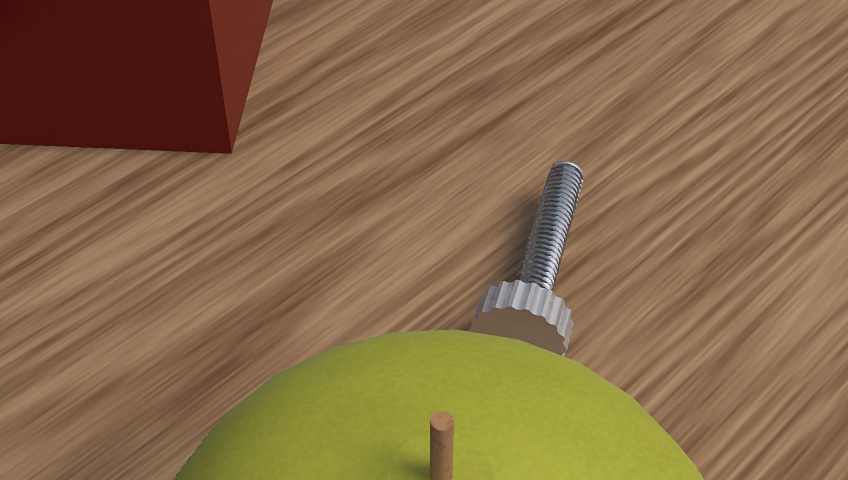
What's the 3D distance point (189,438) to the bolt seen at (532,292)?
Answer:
Approximately 71mm.
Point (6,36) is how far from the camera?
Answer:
I'd estimate 263mm.
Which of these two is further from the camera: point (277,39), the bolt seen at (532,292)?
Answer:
Point (277,39), it's more distant.
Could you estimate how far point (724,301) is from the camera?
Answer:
It's 252mm away.
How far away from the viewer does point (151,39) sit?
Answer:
262mm, roughly.
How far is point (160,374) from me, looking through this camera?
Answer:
The depth is 238mm.
